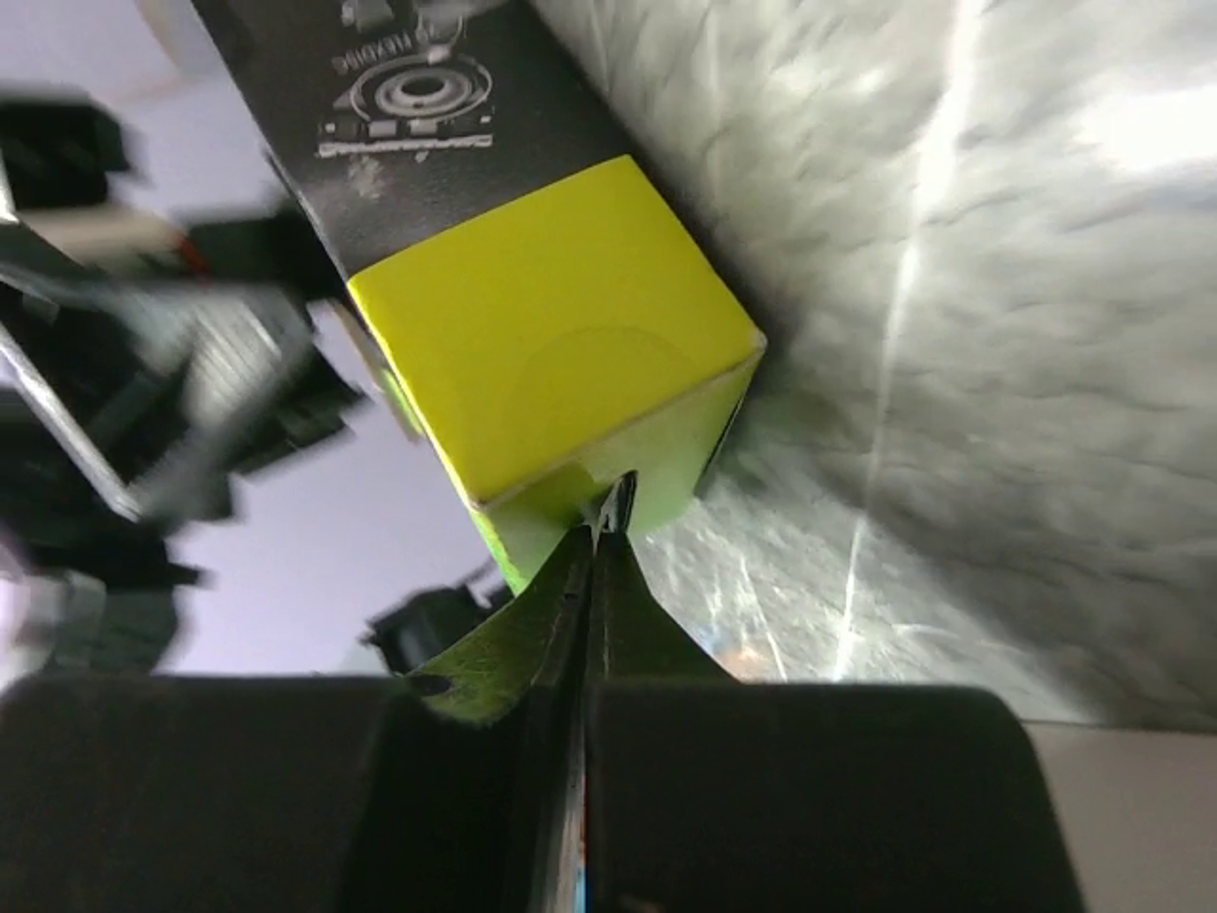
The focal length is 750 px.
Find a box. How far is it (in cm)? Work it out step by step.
Location: (563, 343)
Edge pixels: (357, 308), (627, 137)
Apparent span = √((627 − 357)² + (308 − 137)²) = 320 px
True span ≈ 5.5 cm
Depth = focal length × true span / apparent span = 750 × 5.5 / 320 = 12.9 cm
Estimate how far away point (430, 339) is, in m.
0.119
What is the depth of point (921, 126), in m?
0.077
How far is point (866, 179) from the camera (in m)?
0.088
